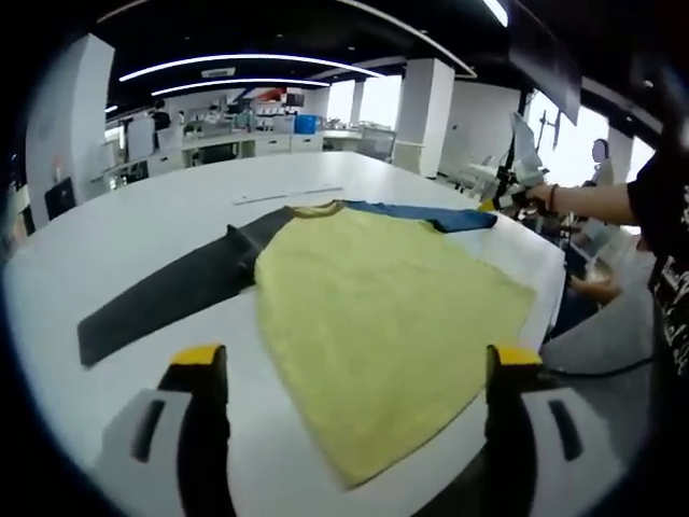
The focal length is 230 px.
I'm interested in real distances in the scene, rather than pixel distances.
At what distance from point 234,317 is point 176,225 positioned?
0.301m

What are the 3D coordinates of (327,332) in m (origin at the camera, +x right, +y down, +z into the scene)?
(-0.026, 0.077, 0.213)

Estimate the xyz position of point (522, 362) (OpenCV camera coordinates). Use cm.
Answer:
(7.6, 4.9, 7.3)

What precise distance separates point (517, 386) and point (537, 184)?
48.5cm

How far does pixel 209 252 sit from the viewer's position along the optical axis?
0.969 ft

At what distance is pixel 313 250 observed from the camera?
13.07 inches

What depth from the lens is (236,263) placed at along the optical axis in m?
0.282

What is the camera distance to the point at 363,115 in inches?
223.15

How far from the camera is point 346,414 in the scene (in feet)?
0.476

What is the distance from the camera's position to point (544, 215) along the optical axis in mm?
366

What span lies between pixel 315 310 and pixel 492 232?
0.484 m

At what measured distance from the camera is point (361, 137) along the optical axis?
2.742 metres

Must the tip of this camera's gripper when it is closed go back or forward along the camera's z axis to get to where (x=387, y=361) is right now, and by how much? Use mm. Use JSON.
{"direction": "forward", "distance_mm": 68}

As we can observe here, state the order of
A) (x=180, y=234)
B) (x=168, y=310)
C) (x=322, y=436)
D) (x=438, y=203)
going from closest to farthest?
(x=322, y=436), (x=168, y=310), (x=180, y=234), (x=438, y=203)

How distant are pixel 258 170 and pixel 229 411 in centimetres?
76.5

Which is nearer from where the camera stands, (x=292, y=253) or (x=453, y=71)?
(x=292, y=253)

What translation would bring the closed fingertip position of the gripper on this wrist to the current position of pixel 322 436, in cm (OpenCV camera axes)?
(-2.1, 8.4, 0.2)

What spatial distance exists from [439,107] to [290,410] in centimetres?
502.3

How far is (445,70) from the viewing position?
320.0 centimetres

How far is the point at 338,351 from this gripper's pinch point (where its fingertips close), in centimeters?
8.3

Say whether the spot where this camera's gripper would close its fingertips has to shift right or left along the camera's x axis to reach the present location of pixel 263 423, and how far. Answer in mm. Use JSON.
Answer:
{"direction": "left", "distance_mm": 66}

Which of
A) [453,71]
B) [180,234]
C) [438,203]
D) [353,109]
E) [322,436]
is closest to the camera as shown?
[322,436]

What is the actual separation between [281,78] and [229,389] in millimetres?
7659

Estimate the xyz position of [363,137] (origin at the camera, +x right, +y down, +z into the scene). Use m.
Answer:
(0.125, -1.542, 2.724)

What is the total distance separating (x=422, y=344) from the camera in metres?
0.212

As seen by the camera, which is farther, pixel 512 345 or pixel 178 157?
pixel 178 157

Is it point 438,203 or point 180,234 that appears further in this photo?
point 438,203
